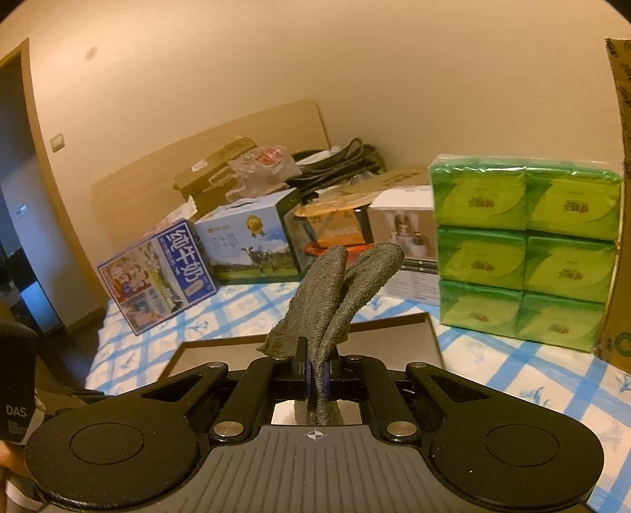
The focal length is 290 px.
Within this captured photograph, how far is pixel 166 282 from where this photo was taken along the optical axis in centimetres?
72.1

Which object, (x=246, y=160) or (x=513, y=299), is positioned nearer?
(x=513, y=299)

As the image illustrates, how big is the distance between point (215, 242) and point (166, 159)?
858mm

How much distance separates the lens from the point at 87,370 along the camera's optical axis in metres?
1.61

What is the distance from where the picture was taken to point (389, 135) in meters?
1.20

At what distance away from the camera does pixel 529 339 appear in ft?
1.11

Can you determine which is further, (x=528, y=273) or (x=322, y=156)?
(x=322, y=156)

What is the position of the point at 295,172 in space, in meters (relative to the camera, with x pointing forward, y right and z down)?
(1.169, -0.082, -0.413)

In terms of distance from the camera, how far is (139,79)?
1.11 m

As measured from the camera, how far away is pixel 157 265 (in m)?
0.70

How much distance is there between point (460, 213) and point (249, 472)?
0.39 m

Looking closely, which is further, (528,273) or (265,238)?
(265,238)

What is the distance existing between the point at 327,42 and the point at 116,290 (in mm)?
1442

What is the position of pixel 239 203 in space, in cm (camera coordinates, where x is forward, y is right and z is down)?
(76.4, -20.5, -18.7)

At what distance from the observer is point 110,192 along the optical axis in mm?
1191

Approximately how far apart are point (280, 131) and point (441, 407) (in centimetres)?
167.4

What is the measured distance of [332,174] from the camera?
1.16 metres

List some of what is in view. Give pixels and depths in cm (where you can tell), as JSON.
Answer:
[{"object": "cloth", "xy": [335, 284], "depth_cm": 12.5}, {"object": "cardboard carton", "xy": [621, 276]}]
